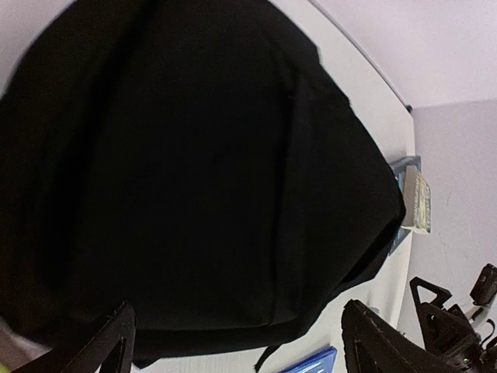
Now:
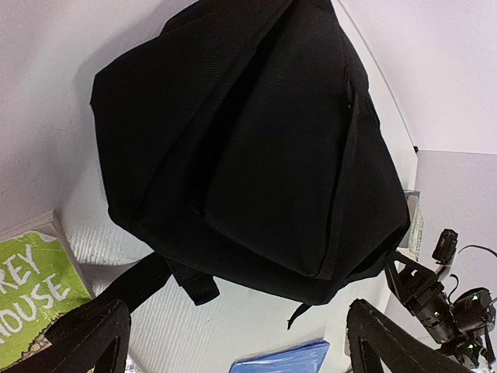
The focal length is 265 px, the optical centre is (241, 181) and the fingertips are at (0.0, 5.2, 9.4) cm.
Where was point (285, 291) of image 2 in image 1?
[237, 345]
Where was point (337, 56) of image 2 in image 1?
[254, 42]
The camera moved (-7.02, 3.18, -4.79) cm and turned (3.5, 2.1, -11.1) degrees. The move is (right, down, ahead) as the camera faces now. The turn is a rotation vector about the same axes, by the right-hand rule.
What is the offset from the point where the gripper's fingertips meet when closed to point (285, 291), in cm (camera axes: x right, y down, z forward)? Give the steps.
Match in image 1: (237, 345)
Lens distortion: too large to triangulate
Depth by eye ~ 20.8 cm
Right of the camera ~ 3.7 cm
Down from the camera ~ 9.3 cm
From the fingertips = (right, down, depth) - fingertips = (3.7, 9.3, 20.8) - (0.0, 5.2, 9.4) = (3.7, 4.1, 11.4) cm
Between the fingers? no
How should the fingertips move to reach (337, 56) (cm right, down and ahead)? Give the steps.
Match in image 1: (254, 42)
Lens distortion: too large to triangulate
Depth by eye ~ 23.3 cm
Right of the camera ~ 9.6 cm
Down from the camera ~ -12.5 cm
From the fingertips = (right, down, depth) - fingertips = (9.6, -12.5, 23.3) - (0.0, 5.2, 9.4) = (9.6, -17.7, 13.9) cm
Between the fingers? no
